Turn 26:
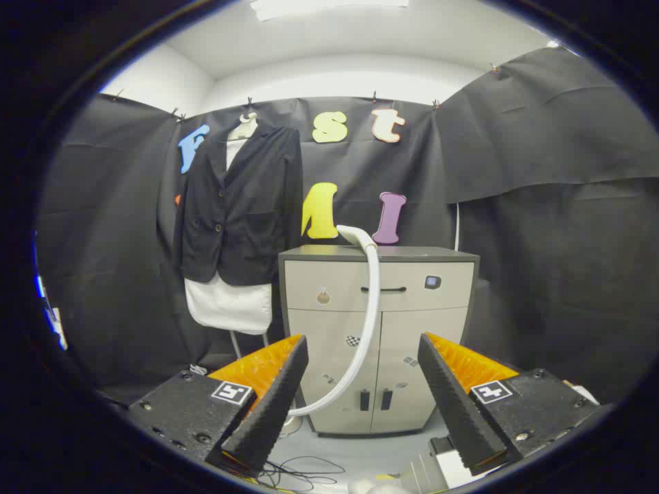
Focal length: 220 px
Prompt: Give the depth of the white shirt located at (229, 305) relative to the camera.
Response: Roughly 60.8 cm

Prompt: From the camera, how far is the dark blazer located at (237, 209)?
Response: Roughly 63.3 cm

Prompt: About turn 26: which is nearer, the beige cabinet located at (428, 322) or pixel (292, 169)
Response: The beige cabinet located at (428, 322)

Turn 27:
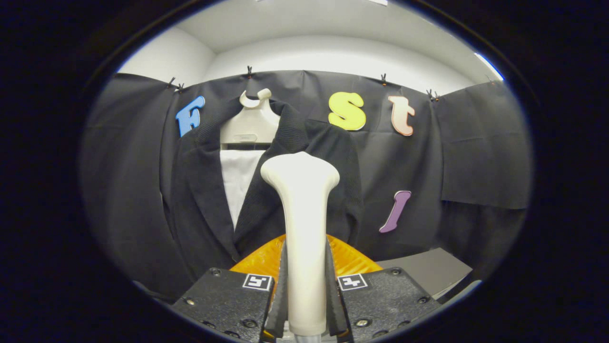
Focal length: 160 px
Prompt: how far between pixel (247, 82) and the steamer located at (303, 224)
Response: Roughly 91.4 cm

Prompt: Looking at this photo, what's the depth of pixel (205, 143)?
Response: Roughly 22.7 cm

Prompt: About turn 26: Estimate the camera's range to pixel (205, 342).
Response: Roughly 127.2 cm

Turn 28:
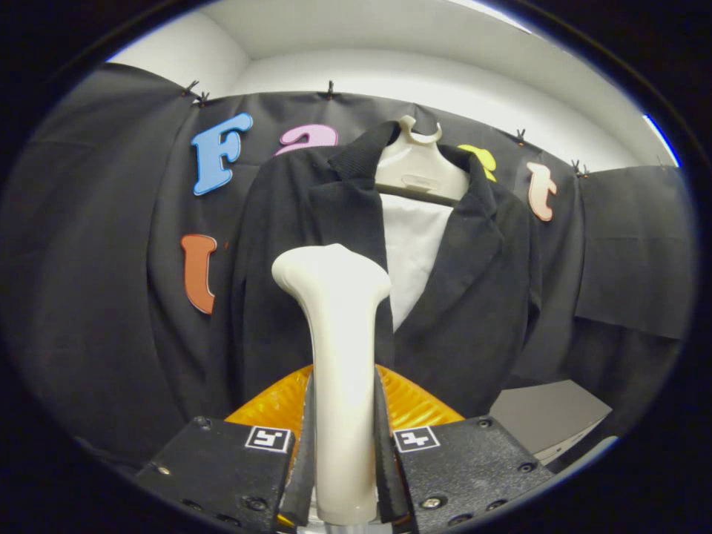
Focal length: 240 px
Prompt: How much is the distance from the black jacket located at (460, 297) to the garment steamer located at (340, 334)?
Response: Roughly 16.3 cm

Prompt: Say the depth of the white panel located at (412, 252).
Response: Roughly 25.5 cm

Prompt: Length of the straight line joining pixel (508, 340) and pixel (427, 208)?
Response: Roughly 21.5 cm

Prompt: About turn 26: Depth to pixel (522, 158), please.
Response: Roughly 52.0 cm

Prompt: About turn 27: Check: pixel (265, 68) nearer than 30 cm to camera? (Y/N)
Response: N

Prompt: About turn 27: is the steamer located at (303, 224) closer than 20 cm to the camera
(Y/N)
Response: Y

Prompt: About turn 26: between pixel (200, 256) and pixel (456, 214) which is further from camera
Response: Pixel (456, 214)

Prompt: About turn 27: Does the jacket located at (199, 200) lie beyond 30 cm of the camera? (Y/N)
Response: N

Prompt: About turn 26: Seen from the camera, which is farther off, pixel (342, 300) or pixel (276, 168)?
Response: Pixel (276, 168)

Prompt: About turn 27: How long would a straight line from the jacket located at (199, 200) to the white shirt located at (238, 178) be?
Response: Roughly 8.5 cm

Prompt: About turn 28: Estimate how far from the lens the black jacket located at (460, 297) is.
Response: Roughly 23.6 cm

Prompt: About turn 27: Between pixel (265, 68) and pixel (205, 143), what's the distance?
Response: Roughly 77.8 cm

